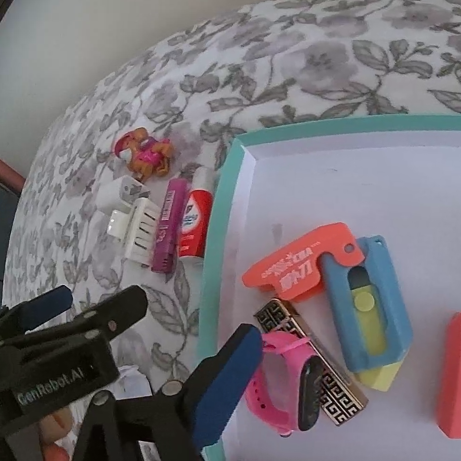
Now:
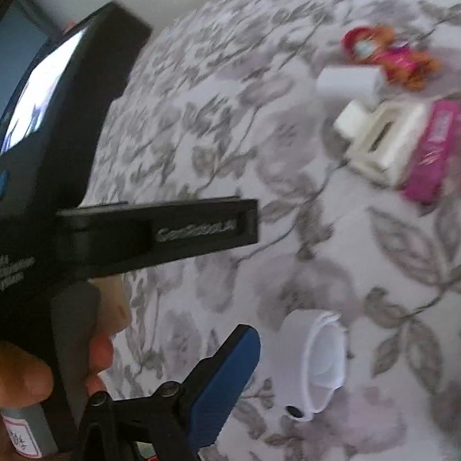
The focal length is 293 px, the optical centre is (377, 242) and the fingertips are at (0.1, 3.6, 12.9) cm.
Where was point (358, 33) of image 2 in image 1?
[123, 141]
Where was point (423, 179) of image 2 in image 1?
[160, 254]
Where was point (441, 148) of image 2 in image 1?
[166, 225]
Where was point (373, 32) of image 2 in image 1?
[130, 137]
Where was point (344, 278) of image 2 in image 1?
[139, 339]
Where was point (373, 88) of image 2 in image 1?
[121, 194]
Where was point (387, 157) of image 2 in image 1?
[127, 249]
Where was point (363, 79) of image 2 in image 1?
[115, 190]
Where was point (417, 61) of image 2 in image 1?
[157, 151]
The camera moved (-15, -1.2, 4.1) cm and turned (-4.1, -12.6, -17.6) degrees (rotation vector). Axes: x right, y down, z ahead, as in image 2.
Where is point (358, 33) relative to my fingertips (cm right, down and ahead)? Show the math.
In image 1: (123, 141)
Lens distortion: too large to triangulate
Depth ≈ 19.6 cm
Right of the camera ≈ -1.5 cm
Down from the camera ≈ -17.2 cm
From the fingertips = (right, down, depth) - fingertips = (-1.5, -17.2, 19.6) - (0.1, 3.6, 12.9) = (-1.6, -20.8, 6.7) cm
Would closing now pinch that exact spot? no
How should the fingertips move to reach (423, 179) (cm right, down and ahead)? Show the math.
In image 1: (160, 254)
Lens distortion: too large to triangulate
Depth ≈ 17.6 cm
Right of the camera = (x - centre x) · depth / focal length = (423 - 377) · 17.6 / 293 = 2.8 cm
Down from the camera = (y - centre y) · depth / focal length = (179 - 242) · 17.6 / 293 = -3.8 cm
From the fingertips = (right, down, depth) - fingertips = (2.8, -3.8, 17.6) - (0.1, 3.6, 12.9) = (2.7, -7.4, 4.7) cm
Would closing now pinch that exact spot? no
